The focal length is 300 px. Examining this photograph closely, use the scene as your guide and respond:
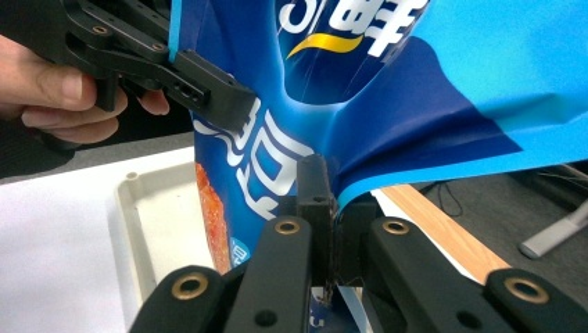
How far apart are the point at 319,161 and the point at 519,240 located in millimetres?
1540

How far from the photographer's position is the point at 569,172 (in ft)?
5.39

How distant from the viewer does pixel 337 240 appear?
8.5 cm

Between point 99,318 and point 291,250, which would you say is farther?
point 99,318

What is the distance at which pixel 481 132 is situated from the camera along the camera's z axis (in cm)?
7.2

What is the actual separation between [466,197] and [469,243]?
3.906ft

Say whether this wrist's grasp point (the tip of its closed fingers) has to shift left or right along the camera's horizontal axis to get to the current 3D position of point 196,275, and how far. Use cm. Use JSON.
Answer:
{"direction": "left", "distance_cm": 2.8}

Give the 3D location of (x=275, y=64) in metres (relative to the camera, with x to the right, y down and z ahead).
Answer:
(-0.007, -0.039, 0.115)

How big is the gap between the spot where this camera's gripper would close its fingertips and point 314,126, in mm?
21

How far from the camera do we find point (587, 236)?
133.3 centimetres

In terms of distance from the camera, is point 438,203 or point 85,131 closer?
point 85,131

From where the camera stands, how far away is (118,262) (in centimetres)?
33.3

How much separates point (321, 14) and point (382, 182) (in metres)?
0.07

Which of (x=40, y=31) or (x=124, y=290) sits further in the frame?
(x=124, y=290)

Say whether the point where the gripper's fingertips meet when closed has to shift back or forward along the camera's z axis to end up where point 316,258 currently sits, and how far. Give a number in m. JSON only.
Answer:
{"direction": "back", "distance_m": 0.031}

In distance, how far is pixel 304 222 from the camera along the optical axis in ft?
0.24

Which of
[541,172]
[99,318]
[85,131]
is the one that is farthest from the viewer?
[541,172]

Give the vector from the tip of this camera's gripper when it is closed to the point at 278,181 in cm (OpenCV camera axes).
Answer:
(-1.6, 0.0, 2.2)

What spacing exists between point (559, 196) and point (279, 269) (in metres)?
2.04

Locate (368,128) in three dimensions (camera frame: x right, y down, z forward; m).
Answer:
(0.022, -0.011, 0.091)

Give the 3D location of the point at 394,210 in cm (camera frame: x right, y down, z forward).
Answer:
(14.9, 6.5, 44.3)

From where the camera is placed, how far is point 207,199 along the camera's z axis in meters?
0.18

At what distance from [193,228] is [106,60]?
0.28 metres

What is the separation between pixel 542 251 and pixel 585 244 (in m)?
0.28

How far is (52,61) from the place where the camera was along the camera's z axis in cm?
14.5

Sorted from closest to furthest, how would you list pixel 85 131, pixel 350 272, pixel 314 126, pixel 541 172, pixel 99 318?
pixel 350 272 → pixel 314 126 → pixel 85 131 → pixel 99 318 → pixel 541 172

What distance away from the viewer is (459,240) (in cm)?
43.3
